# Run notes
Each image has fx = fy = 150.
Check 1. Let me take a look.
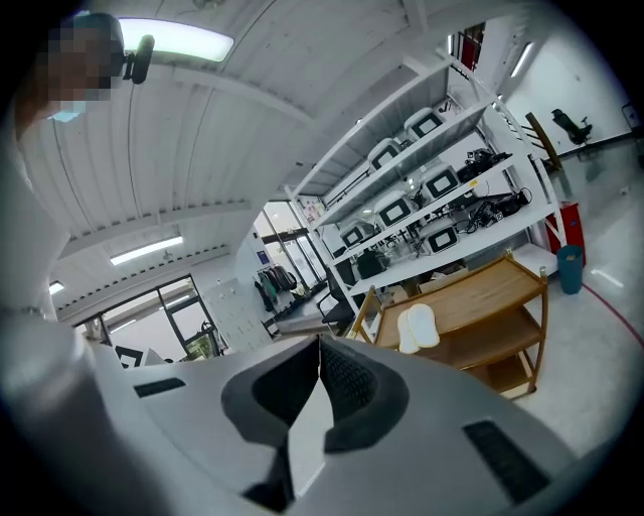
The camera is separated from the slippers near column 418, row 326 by 0.5 m.
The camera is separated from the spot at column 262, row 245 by 4.8 m.
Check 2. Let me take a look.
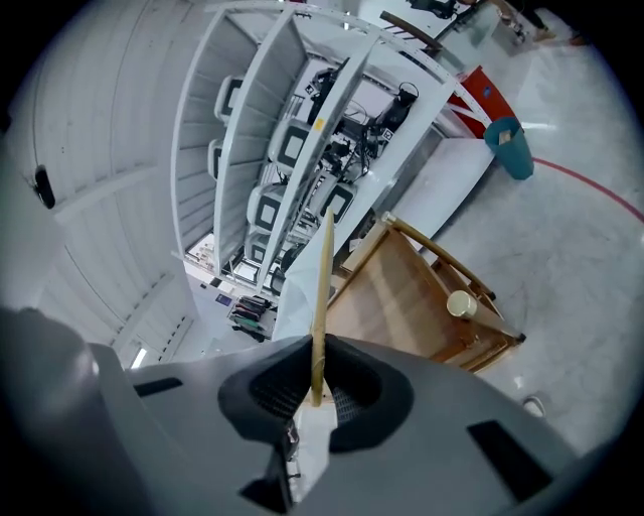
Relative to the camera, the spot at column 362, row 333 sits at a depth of 0.3 m.
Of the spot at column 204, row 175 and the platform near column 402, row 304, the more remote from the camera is the spot at column 204, row 175.
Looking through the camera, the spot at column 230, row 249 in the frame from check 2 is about 1.4 m away.
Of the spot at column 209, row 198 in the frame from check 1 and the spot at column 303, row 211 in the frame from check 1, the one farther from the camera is the spot at column 209, row 198 in the frame from check 1.
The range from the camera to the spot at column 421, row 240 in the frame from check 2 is 0.3 m.
